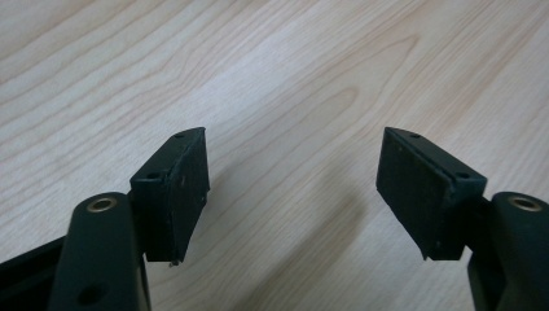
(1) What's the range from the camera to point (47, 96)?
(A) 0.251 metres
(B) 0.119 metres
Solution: (B)
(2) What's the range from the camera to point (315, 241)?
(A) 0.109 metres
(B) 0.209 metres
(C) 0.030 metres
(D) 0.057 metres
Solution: (A)
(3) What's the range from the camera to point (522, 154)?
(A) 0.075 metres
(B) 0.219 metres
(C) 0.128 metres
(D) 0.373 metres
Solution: (C)
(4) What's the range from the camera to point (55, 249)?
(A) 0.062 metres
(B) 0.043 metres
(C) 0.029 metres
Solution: (A)
